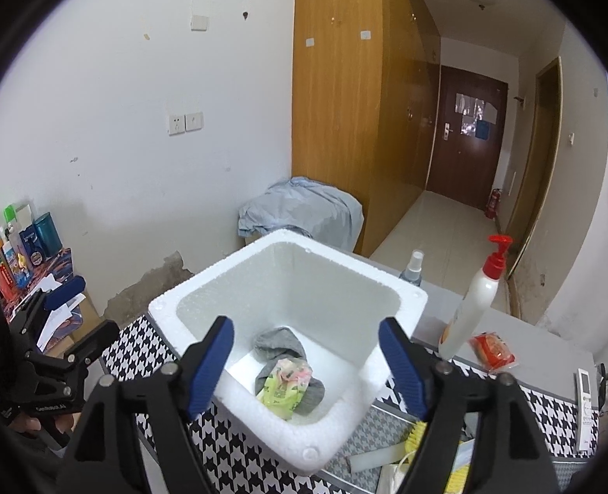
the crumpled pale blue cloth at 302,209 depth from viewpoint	126 cm
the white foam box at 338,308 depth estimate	25 cm
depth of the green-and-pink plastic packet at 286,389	21 cm
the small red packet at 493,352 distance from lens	26 cm
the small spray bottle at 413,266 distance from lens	31 cm
